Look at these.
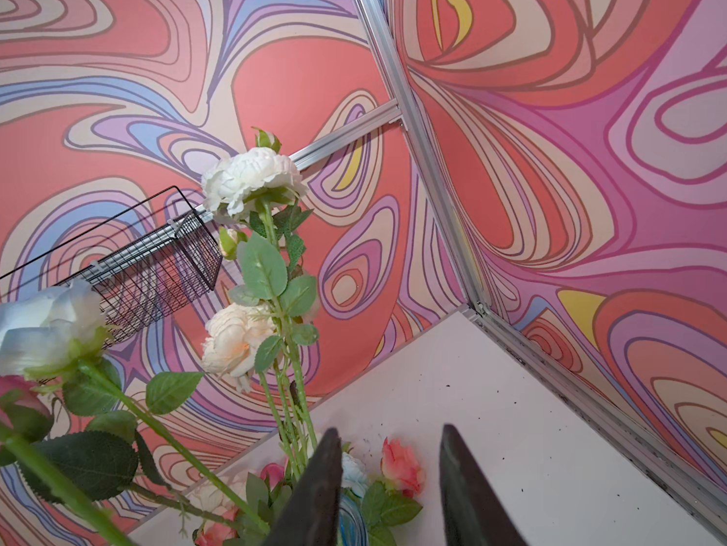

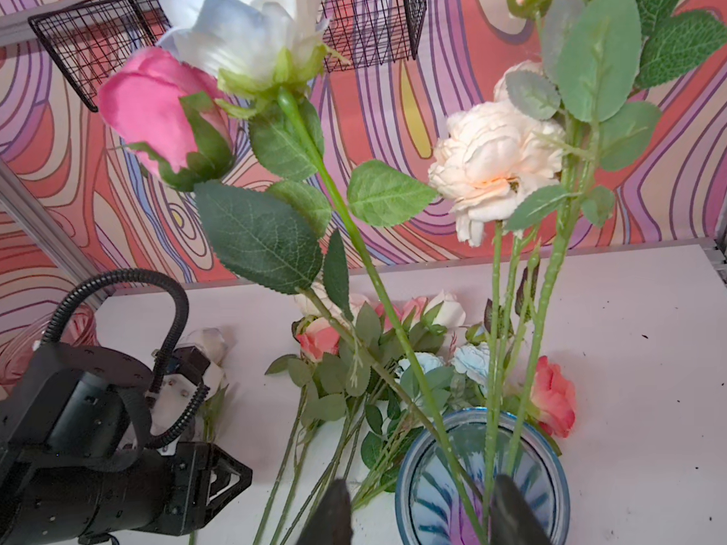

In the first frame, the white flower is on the left.
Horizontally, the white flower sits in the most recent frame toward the right.
